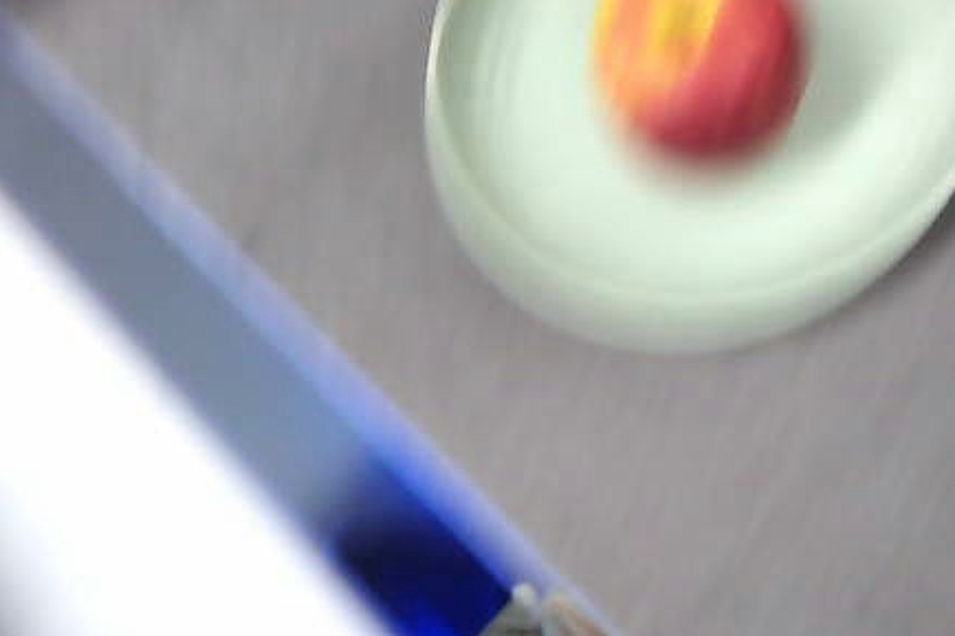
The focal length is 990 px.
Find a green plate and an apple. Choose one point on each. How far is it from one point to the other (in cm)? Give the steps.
Green plate: at (634, 247), depth ≈ 37.2 cm
Apple: at (696, 36), depth ≈ 31.4 cm
Difference in the image plane ≈ 5.7 cm
Depth difference = 37.2 - 31.4 = 5.8 cm
Distance = √(difference in the image plane² + depth difference²) = √(5.7² + 5.8²) = 8.1 cm
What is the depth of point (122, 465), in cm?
39.4
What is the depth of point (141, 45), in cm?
45.1
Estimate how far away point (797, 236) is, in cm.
36.0
